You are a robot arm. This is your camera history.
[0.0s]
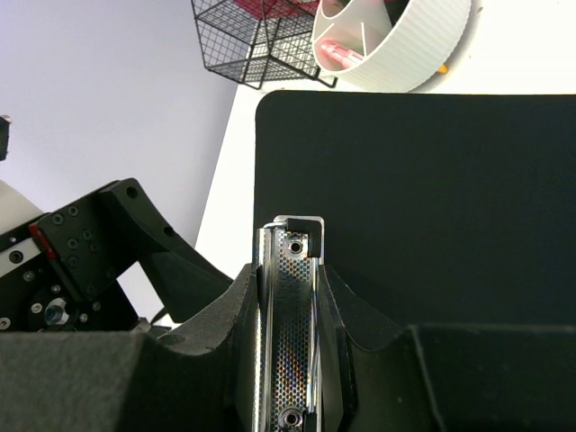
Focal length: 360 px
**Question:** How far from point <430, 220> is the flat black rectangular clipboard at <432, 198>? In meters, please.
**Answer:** About 0.010 metres.

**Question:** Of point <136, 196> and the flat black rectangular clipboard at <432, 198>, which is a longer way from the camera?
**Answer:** Point <136, 196>.

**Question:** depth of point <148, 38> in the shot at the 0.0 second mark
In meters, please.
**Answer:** About 0.726 metres.

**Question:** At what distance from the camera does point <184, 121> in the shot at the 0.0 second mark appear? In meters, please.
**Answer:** About 0.809 metres.

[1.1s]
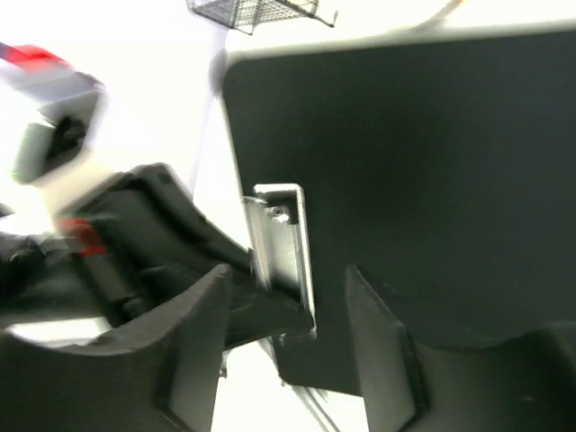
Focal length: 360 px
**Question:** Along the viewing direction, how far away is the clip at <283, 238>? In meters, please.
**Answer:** About 0.176 metres.

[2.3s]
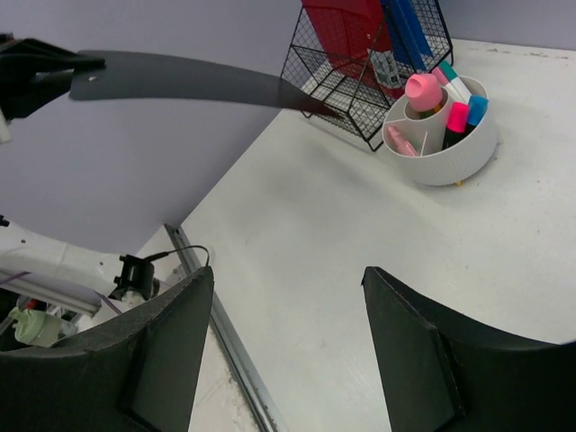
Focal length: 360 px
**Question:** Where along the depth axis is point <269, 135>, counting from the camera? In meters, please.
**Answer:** About 0.903 metres.

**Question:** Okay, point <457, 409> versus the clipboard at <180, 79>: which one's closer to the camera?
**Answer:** Point <457, 409>.

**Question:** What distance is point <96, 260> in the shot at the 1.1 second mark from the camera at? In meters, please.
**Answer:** About 0.166 metres.

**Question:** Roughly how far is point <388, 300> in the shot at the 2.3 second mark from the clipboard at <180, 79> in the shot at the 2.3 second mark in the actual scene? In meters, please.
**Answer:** About 0.379 metres.

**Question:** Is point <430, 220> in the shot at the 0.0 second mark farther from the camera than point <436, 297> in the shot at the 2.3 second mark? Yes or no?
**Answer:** No.

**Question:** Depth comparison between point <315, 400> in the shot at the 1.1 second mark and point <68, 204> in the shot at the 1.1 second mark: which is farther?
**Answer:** Point <315, 400> in the shot at the 1.1 second mark.

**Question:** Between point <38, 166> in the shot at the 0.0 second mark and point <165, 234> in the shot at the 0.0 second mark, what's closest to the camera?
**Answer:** Point <165, 234> in the shot at the 0.0 second mark.

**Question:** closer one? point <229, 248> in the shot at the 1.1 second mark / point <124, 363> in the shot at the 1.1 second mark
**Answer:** Point <124, 363> in the shot at the 1.1 second mark.

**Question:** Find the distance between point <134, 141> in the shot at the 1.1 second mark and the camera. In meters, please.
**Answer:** About 0.755 metres.

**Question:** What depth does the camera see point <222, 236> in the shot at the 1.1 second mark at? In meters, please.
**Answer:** About 0.200 metres.

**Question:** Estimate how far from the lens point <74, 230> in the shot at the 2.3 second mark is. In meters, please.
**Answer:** About 0.871 metres.

